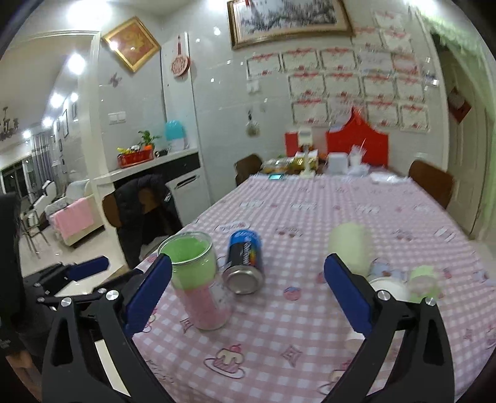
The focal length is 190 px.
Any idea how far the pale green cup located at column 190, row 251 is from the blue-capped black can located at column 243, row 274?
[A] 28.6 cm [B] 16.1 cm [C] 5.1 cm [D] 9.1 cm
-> D
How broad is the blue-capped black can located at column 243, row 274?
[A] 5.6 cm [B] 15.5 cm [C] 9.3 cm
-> A
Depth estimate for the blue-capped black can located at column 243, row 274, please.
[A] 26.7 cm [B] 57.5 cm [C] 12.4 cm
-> A
